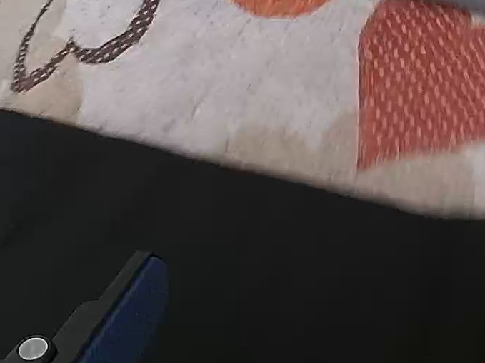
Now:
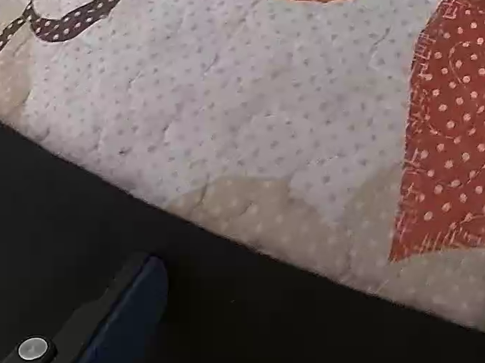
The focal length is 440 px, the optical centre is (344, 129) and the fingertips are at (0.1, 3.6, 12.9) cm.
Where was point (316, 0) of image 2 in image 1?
[289, 15]
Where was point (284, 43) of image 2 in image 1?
[271, 44]
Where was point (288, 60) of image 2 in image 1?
[275, 54]
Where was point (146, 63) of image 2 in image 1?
[173, 69]
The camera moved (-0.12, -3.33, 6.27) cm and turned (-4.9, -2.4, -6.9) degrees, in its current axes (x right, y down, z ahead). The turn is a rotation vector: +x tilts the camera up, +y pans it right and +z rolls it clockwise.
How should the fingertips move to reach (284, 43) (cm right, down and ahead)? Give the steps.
In image 1: (271, 44)
Lens distortion: small
Corrected for the turn = (271, 44) rotated by (4.9, 2.4, 6.9) degrees = (302, -2)
Shift in y = -2 - 43 = -45 px
Pixels from centre = -2 - 129 = -131 px
Depth = (focal length * move down - pixels from centre * move ahead) / shift = (440 * (-3.33) - (-131) * 6.27) / (-45) = (-1465.2 - (-821.37)) / (-45) = -643.83 / (-45) = 14.3 cm
Right of the camera = (x - centre x) * depth / focal length = (284 - 344) * 14.3 / 440 = -1.9 cm
Down from the camera = (y - centre y) * depth / focal length = (43 - 129) * 14.3 / 440 = -2.8 cm
Offset = (right, down, depth) - fingertips = (-1.9, -2.8, 14.3) - (0.1, 3.6, 12.9) = (-2.0, -6.4, 1.4) cm
Is that point where the fingertips would close? no
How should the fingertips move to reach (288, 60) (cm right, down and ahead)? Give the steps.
In image 1: (275, 54)
Lens distortion: small
Corrected for the turn = (275, 54) rotated by (4.9, 2.4, 6.9) degrees = (304, 8)
Shift in y = 8 - 60 = -52 px
Pixels from centre = 8 - 129 = -121 px
Depth = (focal length * move down - pixels from centre * move ahead) / shift = (440 * (-3.33) - (-121) * 6.27) / (-52) = (-1465.2 - (-758.67)) / (-52) = -706.53 / (-52) = 13.6 cm
Right of the camera = (x - centre x) * depth / focal length = (288 - 344) * 13.6 / 440 = -1.7 cm
Down from the camera = (y - centre y) * depth / focal length = (60 - 129) * 13.6 / 440 = -2.1 cm
Offset = (right, down, depth) - fingertips = (-1.7, -2.1, 13.6) - (0.1, 3.6, 12.9) = (-1.8, -5.7, 0.7) cm
Is that point where the fingertips would close? no
